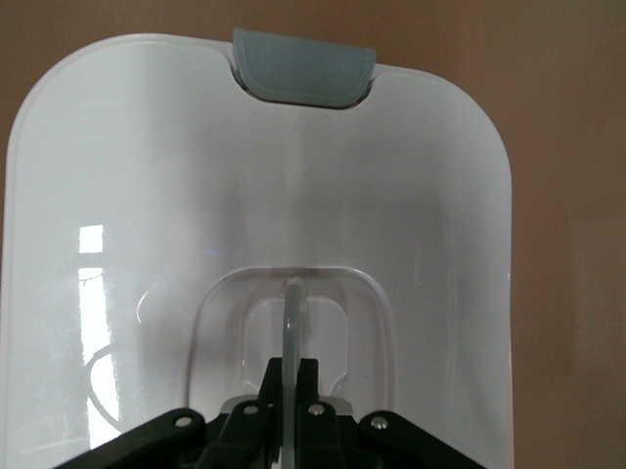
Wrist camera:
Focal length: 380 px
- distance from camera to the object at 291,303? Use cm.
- Roughly 18.4 cm.
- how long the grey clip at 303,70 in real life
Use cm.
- Looks like 7.0 cm.
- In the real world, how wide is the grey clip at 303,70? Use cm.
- I'd estimate 3.2 cm.
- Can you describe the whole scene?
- A shiny white plastic object with rounded corners, which looks like a lid or container, lies against a plain brown surface. A grey-green tab sits at its top edge, and bright light reflects off its left side. The black fingers of a gripper reach in from the bottom, around a thin, pale upright piece near the middle.
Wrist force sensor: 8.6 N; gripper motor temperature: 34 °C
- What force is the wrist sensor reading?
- The wrist force sensor reads 8.6 N.
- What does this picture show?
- A glossy white plastic lid or container with a grey-green tab on its edge sits on a brown surface, with a black gripper in front of it.
